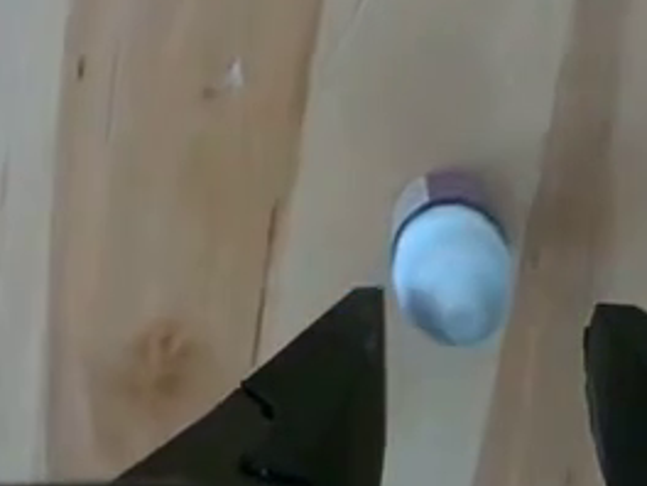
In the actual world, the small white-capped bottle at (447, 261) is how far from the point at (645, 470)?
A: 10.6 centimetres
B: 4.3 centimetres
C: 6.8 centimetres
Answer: B
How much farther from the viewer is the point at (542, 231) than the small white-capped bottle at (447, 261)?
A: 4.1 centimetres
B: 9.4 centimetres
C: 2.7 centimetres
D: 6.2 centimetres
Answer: C
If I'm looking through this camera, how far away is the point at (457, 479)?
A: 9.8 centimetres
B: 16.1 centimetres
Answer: B
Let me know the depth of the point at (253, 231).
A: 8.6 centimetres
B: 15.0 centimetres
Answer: B
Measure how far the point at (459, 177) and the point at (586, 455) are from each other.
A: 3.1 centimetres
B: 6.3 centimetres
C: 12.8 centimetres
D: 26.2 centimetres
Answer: B
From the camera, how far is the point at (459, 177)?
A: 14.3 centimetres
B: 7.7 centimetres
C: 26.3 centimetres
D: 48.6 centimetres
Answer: A
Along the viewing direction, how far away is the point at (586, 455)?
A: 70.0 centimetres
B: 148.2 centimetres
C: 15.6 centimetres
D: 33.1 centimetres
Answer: C
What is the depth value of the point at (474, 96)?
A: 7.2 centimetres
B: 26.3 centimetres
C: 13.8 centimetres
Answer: C
